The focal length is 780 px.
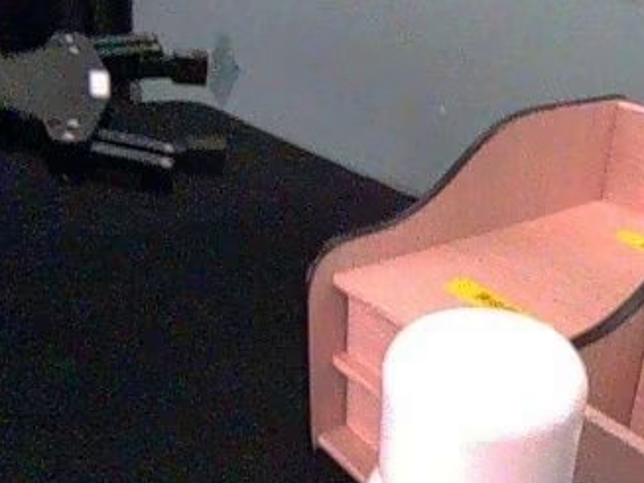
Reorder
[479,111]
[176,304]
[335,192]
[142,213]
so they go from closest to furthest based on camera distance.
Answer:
[176,304] < [479,111] < [142,213] < [335,192]

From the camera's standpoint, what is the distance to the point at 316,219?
0.595 m

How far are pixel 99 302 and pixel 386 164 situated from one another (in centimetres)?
28.9

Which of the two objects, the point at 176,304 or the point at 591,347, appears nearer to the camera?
the point at 591,347

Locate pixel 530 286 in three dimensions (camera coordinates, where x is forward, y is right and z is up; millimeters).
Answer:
(307, 85, -18)

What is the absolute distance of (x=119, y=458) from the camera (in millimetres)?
344

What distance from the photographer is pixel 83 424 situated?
367 millimetres

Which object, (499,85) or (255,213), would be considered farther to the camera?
(255,213)

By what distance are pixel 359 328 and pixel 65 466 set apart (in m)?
0.139

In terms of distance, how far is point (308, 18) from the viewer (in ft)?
2.346

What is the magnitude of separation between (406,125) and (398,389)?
0.537m

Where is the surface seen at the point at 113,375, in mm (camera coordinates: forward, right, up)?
(404, -104, -68)

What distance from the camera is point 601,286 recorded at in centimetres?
30.8

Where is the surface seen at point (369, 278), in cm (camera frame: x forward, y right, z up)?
(31.3, 1.9, -1.5)

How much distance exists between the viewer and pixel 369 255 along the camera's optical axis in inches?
12.69

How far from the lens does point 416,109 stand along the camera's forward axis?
2.046 ft

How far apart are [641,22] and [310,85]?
0.356 metres

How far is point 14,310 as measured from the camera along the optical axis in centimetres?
46.8

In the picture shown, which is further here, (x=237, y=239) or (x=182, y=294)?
(x=237, y=239)

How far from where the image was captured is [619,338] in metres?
0.246

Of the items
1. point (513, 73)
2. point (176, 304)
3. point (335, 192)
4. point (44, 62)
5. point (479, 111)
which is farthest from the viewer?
point (335, 192)

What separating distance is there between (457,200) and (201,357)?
164 millimetres

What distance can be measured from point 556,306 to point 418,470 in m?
0.189
